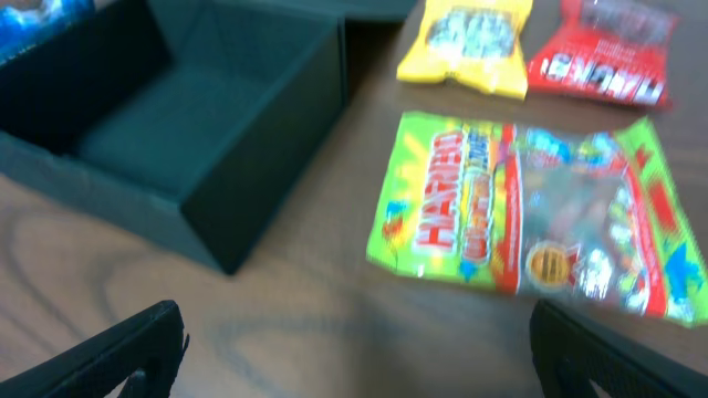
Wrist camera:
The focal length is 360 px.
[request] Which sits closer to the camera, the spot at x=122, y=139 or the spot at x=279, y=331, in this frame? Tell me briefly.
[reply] The spot at x=279, y=331, by the look of it.
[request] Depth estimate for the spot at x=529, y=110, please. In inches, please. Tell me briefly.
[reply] Roughly 12.2 inches.
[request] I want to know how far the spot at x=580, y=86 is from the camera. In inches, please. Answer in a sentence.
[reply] It's about 11.9 inches away.
